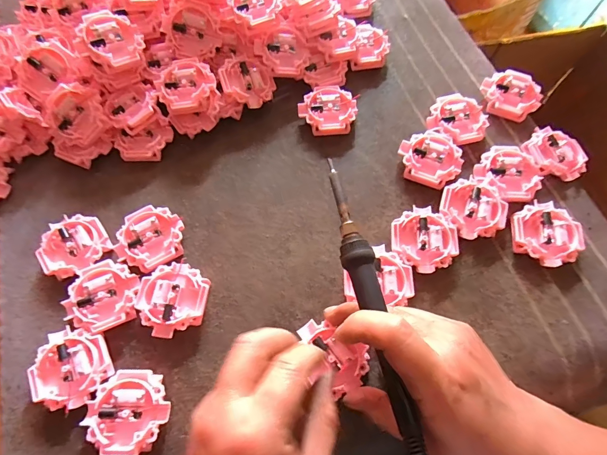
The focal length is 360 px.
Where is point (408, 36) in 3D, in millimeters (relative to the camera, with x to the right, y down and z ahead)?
(117, -213, 398)

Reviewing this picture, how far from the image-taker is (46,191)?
32.7 cm

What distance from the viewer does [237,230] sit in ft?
0.998

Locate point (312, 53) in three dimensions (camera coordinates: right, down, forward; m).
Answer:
(0.009, -0.176, 0.361)

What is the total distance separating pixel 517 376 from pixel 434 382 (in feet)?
0.379

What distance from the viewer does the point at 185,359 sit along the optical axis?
267 mm

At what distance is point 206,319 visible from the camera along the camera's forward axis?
27.7cm

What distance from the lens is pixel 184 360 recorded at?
0.874ft

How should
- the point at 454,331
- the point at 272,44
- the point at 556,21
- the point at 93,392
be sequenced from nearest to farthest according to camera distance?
the point at 454,331 < the point at 93,392 < the point at 272,44 < the point at 556,21

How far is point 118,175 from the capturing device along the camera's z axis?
33.1 centimetres

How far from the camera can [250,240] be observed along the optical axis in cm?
30.0

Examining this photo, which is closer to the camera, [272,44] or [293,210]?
[293,210]

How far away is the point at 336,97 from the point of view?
1.134 feet

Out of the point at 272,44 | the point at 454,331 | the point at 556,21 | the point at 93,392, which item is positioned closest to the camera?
the point at 454,331

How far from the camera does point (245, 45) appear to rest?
0.353 meters

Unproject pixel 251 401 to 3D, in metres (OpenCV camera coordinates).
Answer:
(-0.026, 0.089, 0.182)

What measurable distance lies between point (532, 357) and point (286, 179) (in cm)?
24.1

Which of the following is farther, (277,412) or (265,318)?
(265,318)

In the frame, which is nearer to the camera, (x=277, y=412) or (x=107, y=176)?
(x=277, y=412)

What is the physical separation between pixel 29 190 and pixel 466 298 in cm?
39.4

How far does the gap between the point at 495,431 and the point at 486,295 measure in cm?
11.6

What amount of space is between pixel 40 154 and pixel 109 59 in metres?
0.112

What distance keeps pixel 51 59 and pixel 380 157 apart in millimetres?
314
